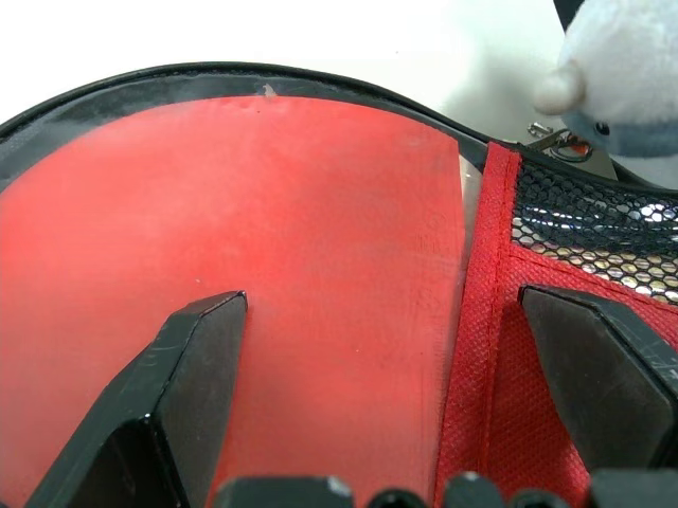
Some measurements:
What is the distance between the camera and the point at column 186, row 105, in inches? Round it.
Looks like 5 inches.
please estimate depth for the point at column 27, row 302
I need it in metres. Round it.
Approximately 0.10 metres.
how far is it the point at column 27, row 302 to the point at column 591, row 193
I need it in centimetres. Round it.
I'd say 17 centimetres.
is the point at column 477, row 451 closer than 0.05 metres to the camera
No
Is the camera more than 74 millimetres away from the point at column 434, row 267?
Yes
